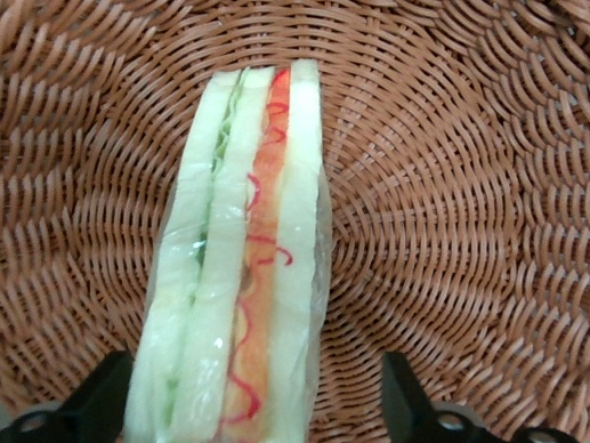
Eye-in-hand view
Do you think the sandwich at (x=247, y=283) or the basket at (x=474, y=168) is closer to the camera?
sandwich
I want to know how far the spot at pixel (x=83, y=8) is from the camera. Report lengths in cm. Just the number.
17.4
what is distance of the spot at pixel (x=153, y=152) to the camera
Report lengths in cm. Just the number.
21.8
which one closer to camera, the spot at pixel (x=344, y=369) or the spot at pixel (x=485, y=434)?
spot at pixel (x=485, y=434)
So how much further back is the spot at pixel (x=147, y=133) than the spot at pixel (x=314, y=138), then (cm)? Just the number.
6.2
